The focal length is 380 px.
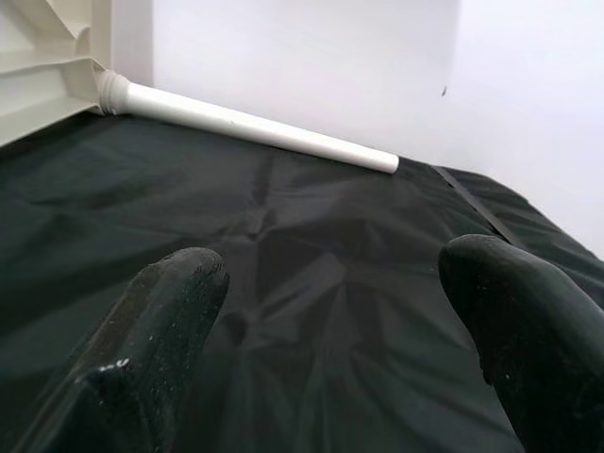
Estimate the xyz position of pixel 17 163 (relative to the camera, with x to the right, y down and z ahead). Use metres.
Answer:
(-0.232, -0.046, 0.312)

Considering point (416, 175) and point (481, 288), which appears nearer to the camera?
point (481, 288)

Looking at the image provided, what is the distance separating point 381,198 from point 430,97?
0.23 metres

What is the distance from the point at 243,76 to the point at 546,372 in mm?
575

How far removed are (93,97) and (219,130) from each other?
5.80 inches

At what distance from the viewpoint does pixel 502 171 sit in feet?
2.12

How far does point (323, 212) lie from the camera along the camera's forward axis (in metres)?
0.38

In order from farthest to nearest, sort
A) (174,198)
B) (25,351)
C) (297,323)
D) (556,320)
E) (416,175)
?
(416,175)
(174,198)
(297,323)
(25,351)
(556,320)

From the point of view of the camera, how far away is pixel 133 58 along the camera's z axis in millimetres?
554

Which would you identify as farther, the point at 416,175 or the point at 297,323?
the point at 416,175

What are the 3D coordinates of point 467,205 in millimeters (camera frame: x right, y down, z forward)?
(217, -20, 504)

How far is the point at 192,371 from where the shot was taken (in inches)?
3.14

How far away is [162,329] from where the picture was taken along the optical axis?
0.07 metres

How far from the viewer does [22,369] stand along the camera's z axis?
155 mm

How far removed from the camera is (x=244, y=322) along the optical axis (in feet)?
0.70

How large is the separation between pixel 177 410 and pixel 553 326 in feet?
0.22

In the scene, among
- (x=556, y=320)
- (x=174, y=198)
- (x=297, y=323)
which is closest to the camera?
(x=556, y=320)

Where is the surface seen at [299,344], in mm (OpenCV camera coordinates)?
(-2, 67, 207)

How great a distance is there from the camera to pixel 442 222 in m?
0.44

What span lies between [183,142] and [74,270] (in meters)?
0.27

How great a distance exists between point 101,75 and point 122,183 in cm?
20.2

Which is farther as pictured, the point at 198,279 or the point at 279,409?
the point at 279,409

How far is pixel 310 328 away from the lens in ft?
0.72
